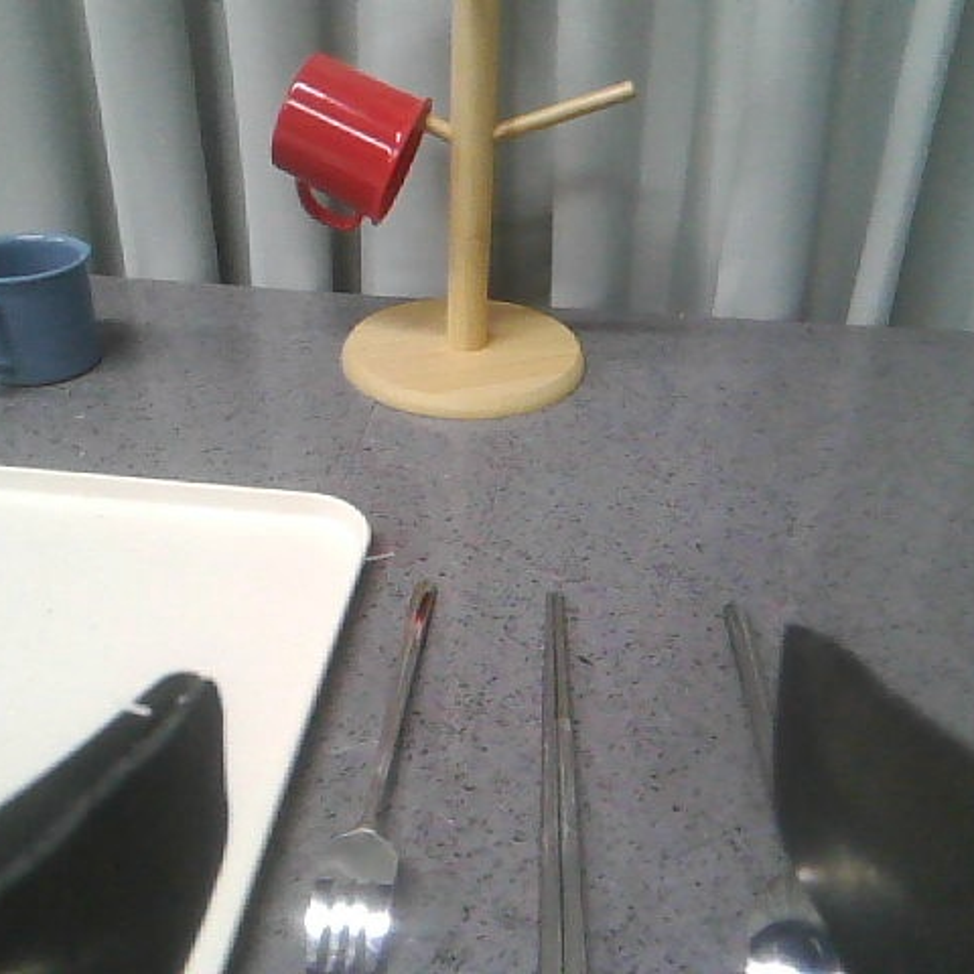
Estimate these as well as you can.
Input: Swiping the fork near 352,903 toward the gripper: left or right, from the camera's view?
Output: right
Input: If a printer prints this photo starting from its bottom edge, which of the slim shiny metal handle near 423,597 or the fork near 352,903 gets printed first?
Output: the fork
